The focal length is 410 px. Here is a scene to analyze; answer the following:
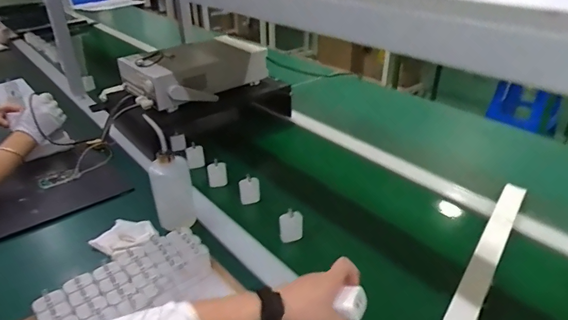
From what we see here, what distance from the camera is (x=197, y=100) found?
105.6 cm

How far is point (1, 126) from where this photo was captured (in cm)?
102.5

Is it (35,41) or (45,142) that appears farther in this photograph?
(35,41)

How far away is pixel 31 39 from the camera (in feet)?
6.636

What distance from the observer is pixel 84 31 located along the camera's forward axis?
7.063 feet

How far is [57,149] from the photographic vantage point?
3.401ft

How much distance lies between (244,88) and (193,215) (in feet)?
1.442

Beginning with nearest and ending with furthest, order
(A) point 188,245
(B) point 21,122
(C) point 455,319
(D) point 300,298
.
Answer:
(D) point 300,298, (C) point 455,319, (A) point 188,245, (B) point 21,122

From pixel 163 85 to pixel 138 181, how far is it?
25.0 centimetres

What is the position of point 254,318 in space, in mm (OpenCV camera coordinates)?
(-33, 182, 467)

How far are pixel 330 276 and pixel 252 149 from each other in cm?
67.1

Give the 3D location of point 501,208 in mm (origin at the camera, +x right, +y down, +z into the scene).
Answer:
(430, 95, 804)

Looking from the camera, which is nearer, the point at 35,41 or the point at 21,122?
the point at 21,122

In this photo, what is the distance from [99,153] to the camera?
1010mm

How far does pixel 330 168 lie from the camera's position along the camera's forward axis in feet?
3.508

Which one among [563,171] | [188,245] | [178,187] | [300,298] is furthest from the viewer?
[563,171]

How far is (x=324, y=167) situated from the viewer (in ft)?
3.510

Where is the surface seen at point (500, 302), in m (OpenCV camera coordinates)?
(0.335, 0.220, 0.628)

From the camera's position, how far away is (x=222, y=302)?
1.498 ft

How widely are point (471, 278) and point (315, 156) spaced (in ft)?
1.670

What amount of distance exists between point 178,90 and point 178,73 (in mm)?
42

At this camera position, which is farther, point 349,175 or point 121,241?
point 349,175

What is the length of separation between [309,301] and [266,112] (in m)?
0.767
